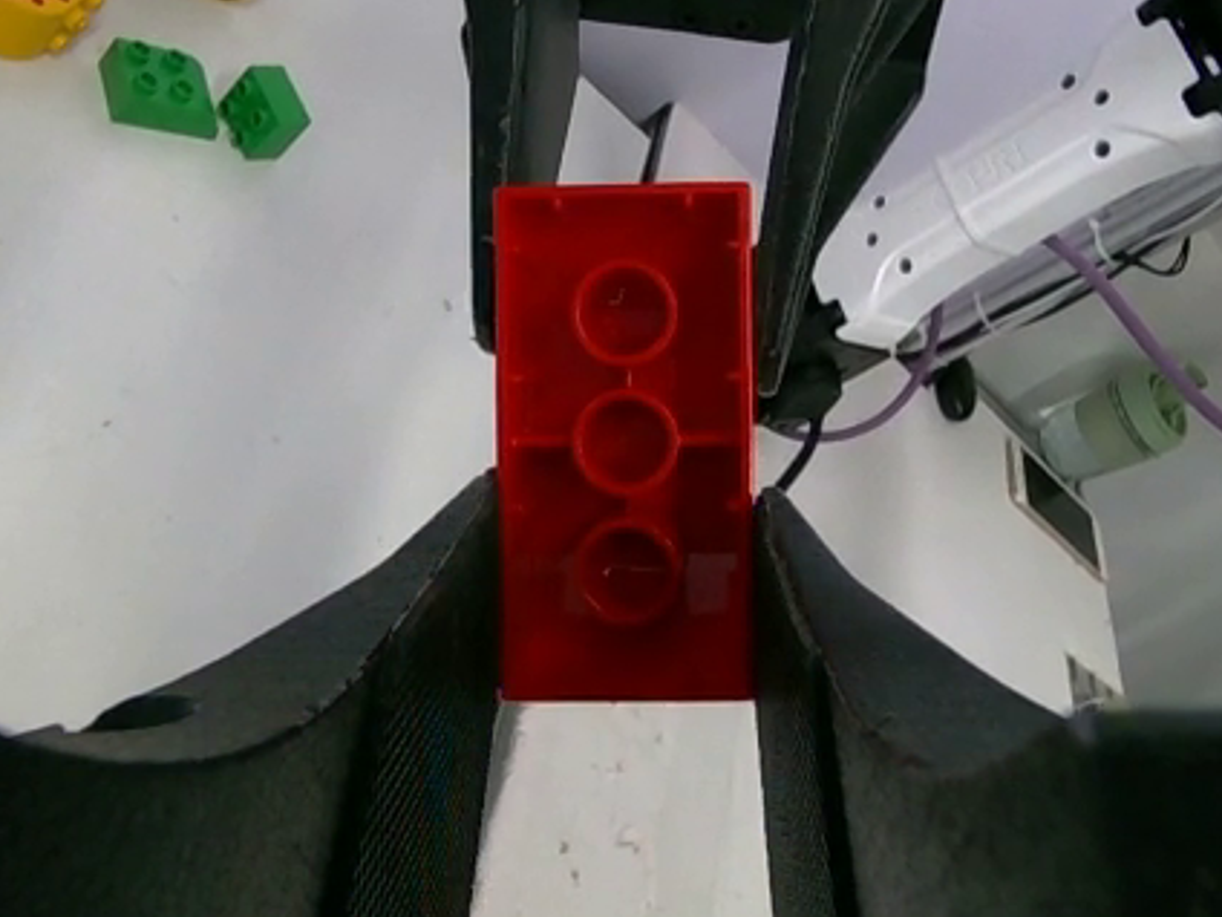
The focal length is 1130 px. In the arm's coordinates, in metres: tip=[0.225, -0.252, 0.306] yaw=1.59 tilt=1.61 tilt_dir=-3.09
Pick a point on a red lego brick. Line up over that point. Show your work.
Red lego brick: at (623, 431)
Where the gripper would land: (628, 501)
Offset right in the picture ~ -0.010 m
Offset up in the picture ~ -0.001 m
Picture right, in the arm's axes = (cos(yaw), sin(yaw)) = (cos(1.59), sin(1.59)) = (-0.019, 1.000)
Picture up, in the arm's axes = (-sin(yaw), cos(yaw)) = (-1.000, -0.019)
Move = offset right * picture right + offset up * picture up = -0.010 * (-0.019, 1.000) + (-0.001) * (-1.000, -0.019) = (0.001, -0.010) m
Goal = tip + move = (0.225, -0.252) + (0.001, -0.010) = (0.226, -0.262) m
Distance to move = sqrt(0.001**2 + (-0.010)**2) = 0.010 m
Already lined up (within 0.02 m)? 0.010 < 0.02, so yes
